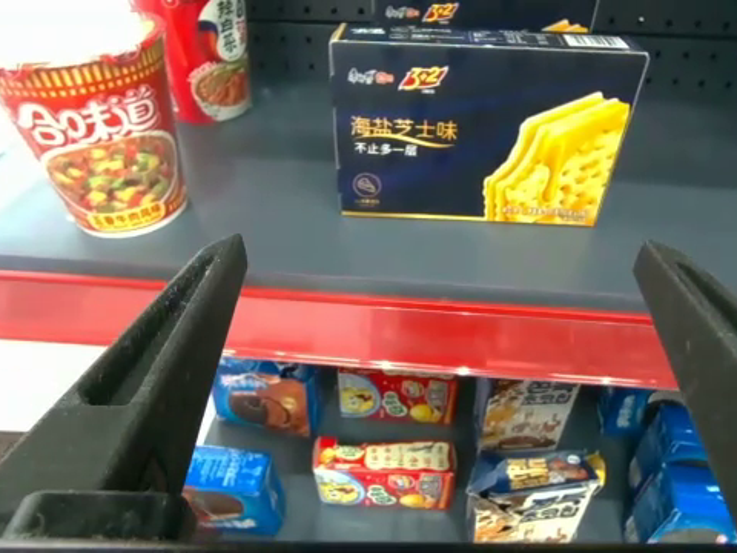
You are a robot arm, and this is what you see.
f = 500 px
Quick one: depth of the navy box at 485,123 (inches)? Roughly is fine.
10
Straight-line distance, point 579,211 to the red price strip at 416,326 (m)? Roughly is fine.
0.12
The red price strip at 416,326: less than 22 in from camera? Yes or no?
Yes
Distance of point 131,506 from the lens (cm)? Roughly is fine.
6
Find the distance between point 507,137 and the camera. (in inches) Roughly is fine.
10
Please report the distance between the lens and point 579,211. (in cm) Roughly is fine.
28
